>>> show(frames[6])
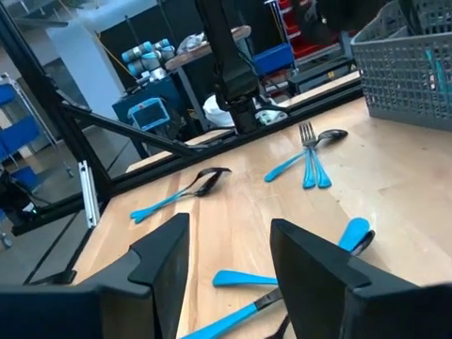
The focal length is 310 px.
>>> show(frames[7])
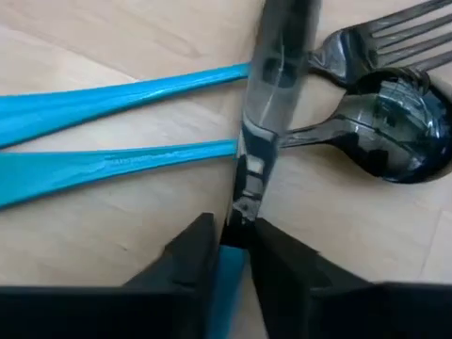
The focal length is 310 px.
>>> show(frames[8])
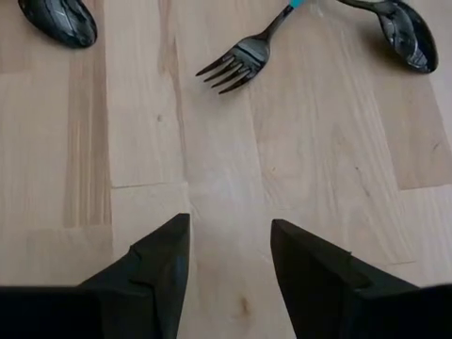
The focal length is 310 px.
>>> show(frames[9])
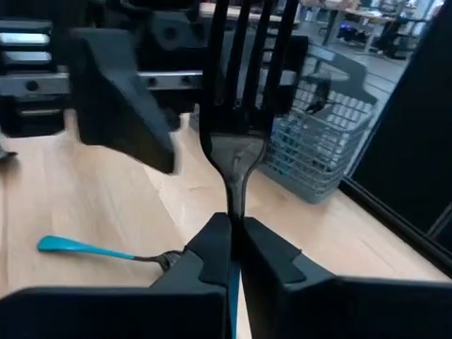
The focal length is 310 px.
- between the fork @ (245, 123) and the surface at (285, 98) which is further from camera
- That's the surface at (285, 98).
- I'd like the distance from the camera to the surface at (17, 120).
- Roughly 16 cm from the viewpoint.
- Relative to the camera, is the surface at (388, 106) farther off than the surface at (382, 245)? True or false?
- true
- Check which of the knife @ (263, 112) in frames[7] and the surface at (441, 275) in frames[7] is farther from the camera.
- It's the surface at (441, 275) in frames[7].
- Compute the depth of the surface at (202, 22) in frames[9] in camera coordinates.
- Close to 17 cm.
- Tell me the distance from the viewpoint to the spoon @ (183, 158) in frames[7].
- Maybe 10 cm.
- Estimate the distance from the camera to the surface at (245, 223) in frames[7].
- Looks like 9 cm.
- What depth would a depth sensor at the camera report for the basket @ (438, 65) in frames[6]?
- 39 cm.
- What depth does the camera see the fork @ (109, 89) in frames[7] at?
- I'd estimate 10 cm.
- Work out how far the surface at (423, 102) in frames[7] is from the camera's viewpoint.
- It's 9 cm away.
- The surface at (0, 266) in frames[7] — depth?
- 9 cm.
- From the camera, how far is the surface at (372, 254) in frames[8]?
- Maybe 20 cm.
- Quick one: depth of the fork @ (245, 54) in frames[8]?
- Roughly 20 cm.
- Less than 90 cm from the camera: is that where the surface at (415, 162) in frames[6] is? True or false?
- true
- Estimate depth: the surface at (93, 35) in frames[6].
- Around 447 cm.
